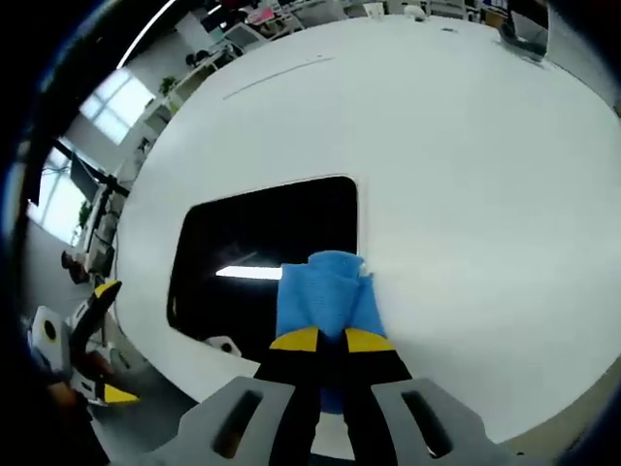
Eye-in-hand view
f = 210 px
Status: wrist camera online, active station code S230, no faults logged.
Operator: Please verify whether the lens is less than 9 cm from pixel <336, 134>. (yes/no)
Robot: no
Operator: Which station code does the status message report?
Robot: Station code S230
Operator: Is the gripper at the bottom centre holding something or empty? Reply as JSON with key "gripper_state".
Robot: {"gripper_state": "holding something"}
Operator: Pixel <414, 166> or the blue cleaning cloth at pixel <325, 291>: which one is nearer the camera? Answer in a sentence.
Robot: Of the blue cleaning cloth at pixel <325, 291> and pixel <414, 166>, the one nearer the lens is the blue cleaning cloth at pixel <325, 291>.
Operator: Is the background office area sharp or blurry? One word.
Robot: Blurry
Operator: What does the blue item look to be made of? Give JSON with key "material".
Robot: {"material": "fabric"}
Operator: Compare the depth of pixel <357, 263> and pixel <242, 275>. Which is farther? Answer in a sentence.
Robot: Of pixel <357, 263> and pixel <242, 275>, the more remote from the camera is pixel <242, 275>.
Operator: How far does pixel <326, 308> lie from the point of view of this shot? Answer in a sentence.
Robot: Pixel <326, 308> sits 10.6 cm from the camera.
